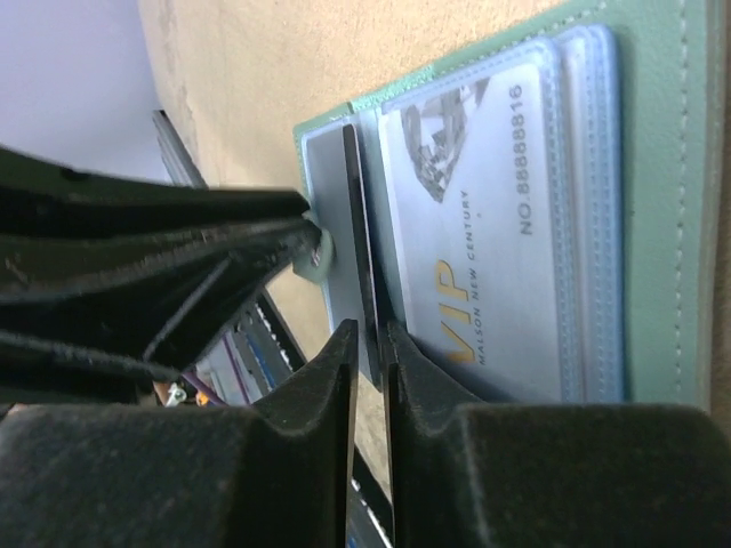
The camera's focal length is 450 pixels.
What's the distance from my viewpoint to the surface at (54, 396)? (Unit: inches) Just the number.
5.7

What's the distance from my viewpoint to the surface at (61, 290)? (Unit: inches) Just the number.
5.0

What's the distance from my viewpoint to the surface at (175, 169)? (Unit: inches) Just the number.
23.0

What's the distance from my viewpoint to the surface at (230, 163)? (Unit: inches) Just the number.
12.7

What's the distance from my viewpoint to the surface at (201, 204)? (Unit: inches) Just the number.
6.3

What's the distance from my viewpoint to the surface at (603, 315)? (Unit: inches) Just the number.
2.9

